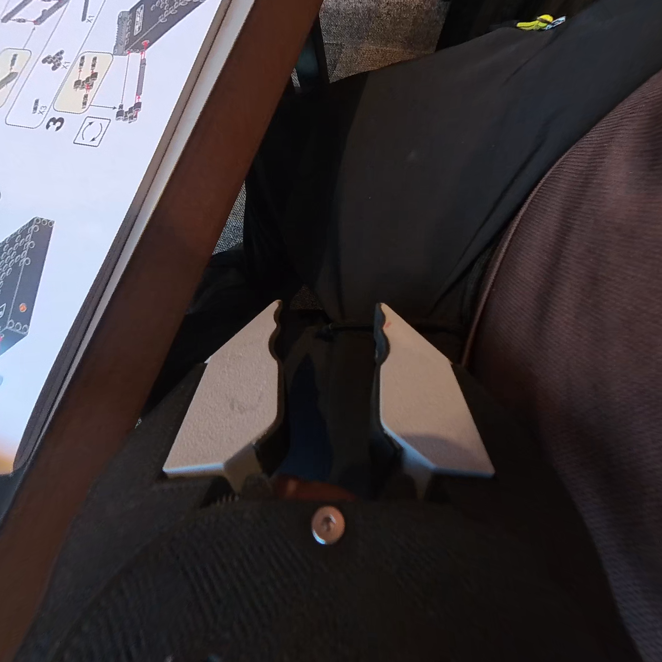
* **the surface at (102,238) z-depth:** 8.7 centimeters
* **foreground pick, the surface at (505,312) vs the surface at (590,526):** the surface at (590,526)
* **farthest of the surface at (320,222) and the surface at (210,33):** the surface at (320,222)
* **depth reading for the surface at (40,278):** 8.7 centimeters
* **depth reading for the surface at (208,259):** 11.5 centimeters
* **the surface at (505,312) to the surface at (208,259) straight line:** 13.3 centimeters
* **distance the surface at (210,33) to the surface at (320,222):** 11.4 centimeters
